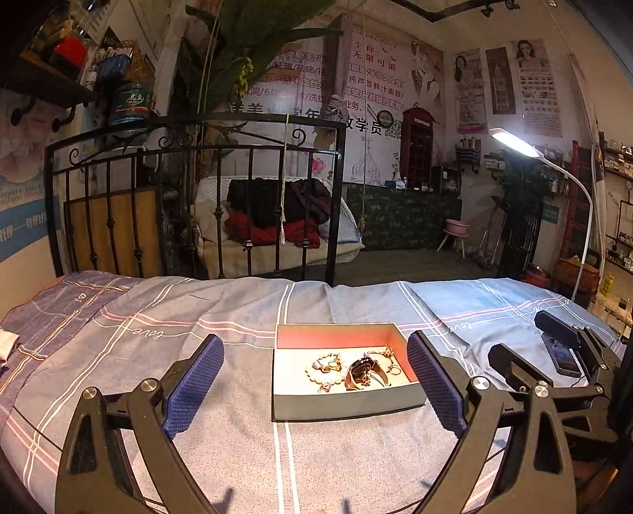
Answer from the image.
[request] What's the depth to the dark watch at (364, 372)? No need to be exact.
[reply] 0.3 m.
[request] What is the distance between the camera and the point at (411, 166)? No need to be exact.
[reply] 2.9 m.
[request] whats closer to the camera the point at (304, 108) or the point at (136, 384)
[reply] The point at (136, 384).
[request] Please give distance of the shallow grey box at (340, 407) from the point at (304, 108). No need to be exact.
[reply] 2.8 m.
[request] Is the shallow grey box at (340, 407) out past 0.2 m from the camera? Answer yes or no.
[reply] Yes.
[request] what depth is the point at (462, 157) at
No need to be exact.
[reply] 2.7 m.
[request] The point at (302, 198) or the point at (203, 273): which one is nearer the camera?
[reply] The point at (203, 273).
